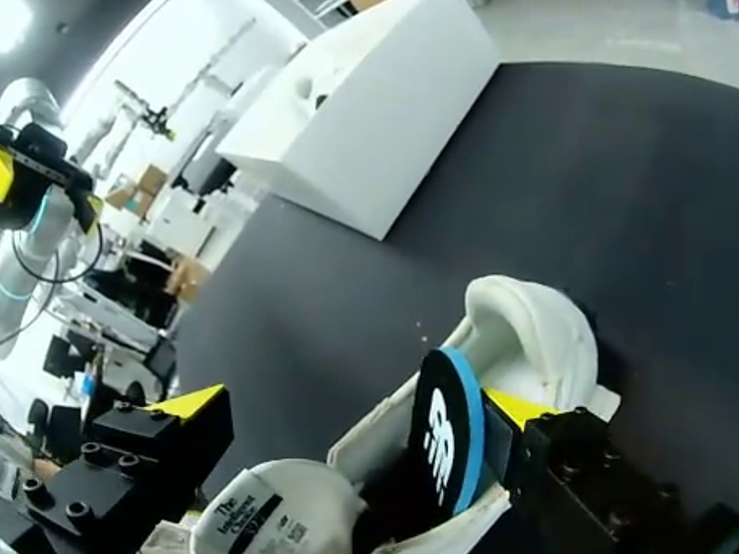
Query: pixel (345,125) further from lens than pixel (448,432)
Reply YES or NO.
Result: YES.
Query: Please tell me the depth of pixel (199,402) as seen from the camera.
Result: 9.1 cm.
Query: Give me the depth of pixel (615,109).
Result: 23.3 cm.
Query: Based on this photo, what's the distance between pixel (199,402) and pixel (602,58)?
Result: 197.8 cm.
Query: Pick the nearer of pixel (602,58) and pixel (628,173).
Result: Pixel (628,173).
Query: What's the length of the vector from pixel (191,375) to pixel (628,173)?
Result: 65.7 cm.
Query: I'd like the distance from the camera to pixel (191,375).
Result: 52.4 cm.
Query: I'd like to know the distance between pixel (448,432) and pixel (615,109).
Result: 32.1 cm.
